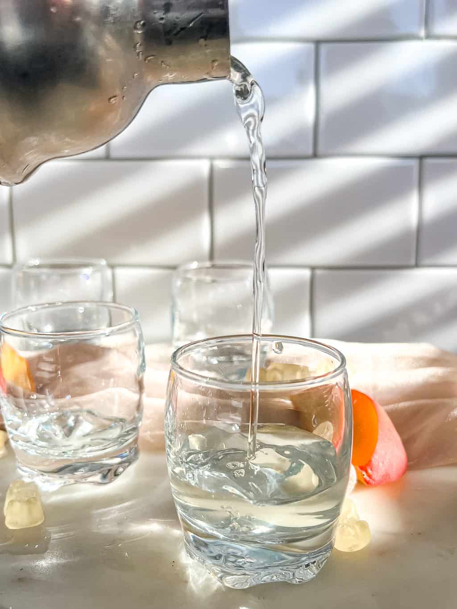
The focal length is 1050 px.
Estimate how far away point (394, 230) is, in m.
0.72
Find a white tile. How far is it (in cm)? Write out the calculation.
Location: (321, 211)
Opposite edges: (215, 211), (416, 211)
Apparent size = 416 − 215 = 201 px
Real size ≈ 13.7 cm
Distance = focal length × real size ÷ apparent size = 1050 × 13.7 ÷ 201 = 71.6 cm
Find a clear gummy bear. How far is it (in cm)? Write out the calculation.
Location: (351, 529)
Opposite edges: (348, 499), (353, 551)
Apparent size = √((353 − 348)² + (551 − 499)²) = 52 px
Real size ≈ 2.2 cm
Distance = focal length × real size ÷ apparent size = 1050 × 2.2 ÷ 52 = 44.4 cm
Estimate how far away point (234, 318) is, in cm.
66.5
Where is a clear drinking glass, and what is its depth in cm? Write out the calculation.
Location: (282, 467)
Opposite edges: (249, 335), (262, 582)
Apparent size = √((262 − 249)² + (582 − 335)²) = 247 px
Real size ≈ 9.9 cm
Distance = focal length × real size ÷ apparent size = 1050 × 9.9 ÷ 247 = 42.1 cm
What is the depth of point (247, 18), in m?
0.68
